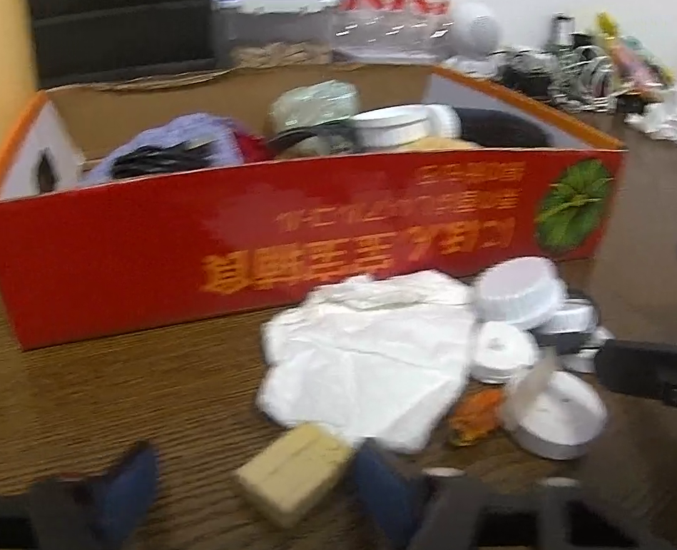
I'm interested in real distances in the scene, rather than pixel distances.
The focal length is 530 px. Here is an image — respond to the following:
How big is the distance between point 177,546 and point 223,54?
0.491 metres

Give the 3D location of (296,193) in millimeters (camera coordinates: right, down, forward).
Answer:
(-16, -32, 210)

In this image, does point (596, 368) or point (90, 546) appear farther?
point (596, 368)

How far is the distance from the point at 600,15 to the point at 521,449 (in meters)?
0.874

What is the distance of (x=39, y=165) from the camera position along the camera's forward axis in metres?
0.268

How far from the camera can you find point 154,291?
210 millimetres

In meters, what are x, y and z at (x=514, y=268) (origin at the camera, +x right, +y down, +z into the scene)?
(0.082, -0.004, 0.239)

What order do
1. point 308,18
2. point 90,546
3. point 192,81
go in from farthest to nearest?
point 308,18, point 192,81, point 90,546

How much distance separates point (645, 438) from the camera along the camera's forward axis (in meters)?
0.185

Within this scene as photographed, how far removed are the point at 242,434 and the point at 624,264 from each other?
264mm

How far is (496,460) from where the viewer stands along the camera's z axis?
0.571 feet

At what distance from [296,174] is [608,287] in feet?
0.641

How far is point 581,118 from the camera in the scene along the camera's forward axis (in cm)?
67.6

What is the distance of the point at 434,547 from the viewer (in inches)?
2.90

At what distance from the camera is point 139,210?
0.188 metres

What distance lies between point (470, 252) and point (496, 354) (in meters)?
0.073

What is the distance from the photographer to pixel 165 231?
19.7cm

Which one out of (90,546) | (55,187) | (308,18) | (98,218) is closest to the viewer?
(90,546)

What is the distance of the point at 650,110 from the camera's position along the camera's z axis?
0.670 metres

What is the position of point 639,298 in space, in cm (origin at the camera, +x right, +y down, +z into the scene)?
(17.7, 1.0, 27.6)

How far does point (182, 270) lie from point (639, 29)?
1009mm

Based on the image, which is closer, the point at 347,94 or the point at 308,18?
the point at 347,94
